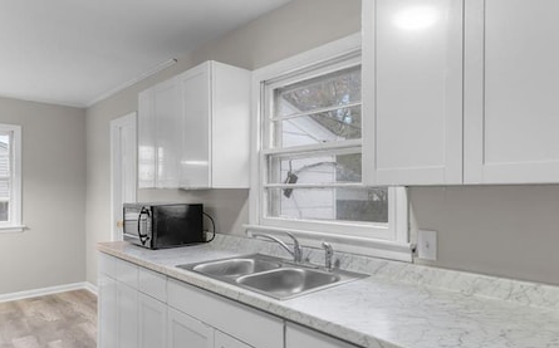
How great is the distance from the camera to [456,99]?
1274 millimetres

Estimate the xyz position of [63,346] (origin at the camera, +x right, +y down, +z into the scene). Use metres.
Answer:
(-1.81, 1.45, 3.31)

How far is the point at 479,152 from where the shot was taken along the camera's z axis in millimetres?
1218

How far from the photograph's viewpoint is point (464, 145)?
1254 millimetres

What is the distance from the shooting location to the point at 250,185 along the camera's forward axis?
2.68m

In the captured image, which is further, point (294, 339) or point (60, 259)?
point (60, 259)

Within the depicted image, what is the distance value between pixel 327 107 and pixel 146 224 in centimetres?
148

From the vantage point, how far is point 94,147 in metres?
5.11

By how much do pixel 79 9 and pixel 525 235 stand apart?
9.01ft

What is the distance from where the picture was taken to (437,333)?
1.09 m

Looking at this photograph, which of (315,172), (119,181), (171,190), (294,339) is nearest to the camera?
(294,339)

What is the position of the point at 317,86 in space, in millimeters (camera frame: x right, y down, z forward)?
(231, -526, 2412)

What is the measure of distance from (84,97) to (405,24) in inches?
175

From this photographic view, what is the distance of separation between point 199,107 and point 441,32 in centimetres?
167

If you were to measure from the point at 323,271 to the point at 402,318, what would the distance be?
74cm

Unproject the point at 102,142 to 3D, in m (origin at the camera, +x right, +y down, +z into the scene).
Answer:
(-2.13, -0.37, 4.91)

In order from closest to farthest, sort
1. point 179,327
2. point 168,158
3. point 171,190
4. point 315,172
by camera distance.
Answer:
point 179,327 < point 315,172 < point 168,158 < point 171,190

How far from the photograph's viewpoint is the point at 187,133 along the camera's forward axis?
2.73 m

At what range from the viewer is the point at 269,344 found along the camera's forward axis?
1.43m

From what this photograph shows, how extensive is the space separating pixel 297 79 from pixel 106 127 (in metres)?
3.20

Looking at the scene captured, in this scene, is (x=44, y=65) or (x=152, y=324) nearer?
(x=152, y=324)

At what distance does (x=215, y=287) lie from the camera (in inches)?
66.6

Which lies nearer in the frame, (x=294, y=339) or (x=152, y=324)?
(x=294, y=339)
